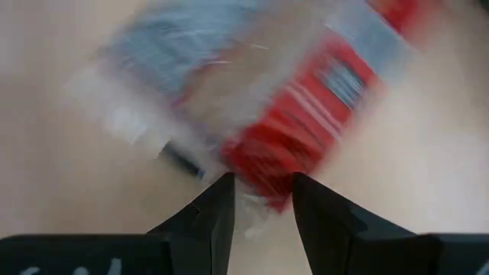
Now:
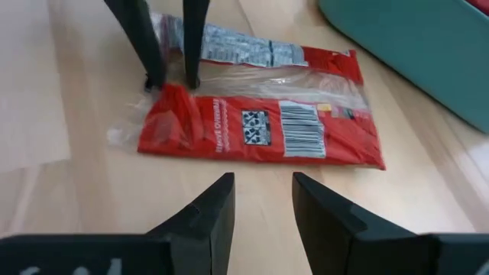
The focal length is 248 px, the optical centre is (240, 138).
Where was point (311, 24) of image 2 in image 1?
out of view
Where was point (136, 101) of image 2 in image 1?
moved
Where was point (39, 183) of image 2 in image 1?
out of view
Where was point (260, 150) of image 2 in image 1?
moved
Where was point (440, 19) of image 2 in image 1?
out of view
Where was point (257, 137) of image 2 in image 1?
moved
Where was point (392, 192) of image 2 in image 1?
[401, 139]
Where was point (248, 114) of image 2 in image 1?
moved
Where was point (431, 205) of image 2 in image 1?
[444, 157]
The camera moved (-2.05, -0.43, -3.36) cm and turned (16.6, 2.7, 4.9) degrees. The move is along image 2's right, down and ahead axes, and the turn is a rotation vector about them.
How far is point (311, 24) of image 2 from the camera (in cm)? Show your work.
Match in image 1: out of view, so can't triangulate
Depth ≈ 24.4 cm
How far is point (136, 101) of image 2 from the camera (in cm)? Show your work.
Match in image 1: it moved, so can't triangulate
Depth ≈ 15.7 cm
